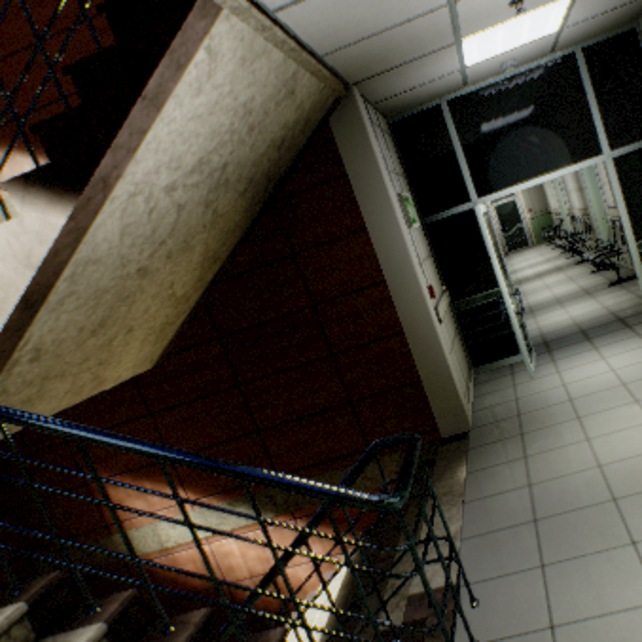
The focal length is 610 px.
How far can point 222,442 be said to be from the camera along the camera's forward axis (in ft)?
20.8

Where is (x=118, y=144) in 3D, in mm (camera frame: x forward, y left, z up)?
(3140, 926, 830)

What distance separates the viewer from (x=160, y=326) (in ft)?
18.1

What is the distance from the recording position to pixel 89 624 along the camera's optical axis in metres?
2.61

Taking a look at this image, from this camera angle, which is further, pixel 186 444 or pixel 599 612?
pixel 186 444

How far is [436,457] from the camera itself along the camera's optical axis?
5.27m

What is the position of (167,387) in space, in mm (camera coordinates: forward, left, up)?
(6379, 1461, -678)

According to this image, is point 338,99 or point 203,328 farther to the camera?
point 203,328

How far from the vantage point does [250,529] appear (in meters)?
6.44

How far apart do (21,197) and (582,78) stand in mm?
5878

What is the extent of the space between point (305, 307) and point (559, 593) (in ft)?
11.8

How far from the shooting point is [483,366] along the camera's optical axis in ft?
24.3

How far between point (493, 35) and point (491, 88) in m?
1.79

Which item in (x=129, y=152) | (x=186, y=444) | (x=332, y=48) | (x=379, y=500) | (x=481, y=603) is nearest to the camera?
(x=379, y=500)

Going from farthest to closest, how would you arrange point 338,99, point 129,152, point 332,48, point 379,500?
1. point 338,99
2. point 332,48
3. point 129,152
4. point 379,500

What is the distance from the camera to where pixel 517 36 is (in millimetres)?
5452

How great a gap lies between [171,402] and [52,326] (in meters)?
2.64

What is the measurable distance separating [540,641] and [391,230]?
369 cm

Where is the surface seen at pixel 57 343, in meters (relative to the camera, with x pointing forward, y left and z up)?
(4.10, 1.58, -0.15)

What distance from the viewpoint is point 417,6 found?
400cm

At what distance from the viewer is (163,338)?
19.1 feet

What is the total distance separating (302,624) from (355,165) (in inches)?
156

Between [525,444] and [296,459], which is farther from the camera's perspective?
[296,459]
